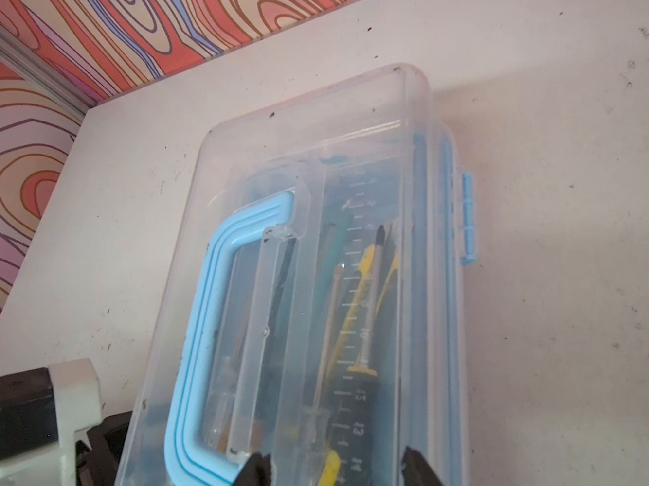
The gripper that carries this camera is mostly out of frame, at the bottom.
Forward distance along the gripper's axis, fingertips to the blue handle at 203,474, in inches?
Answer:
1.3 inches.
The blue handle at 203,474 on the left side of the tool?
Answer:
yes
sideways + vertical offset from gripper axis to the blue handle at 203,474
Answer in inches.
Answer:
Left: 2.1 inches / down: 1.9 inches.
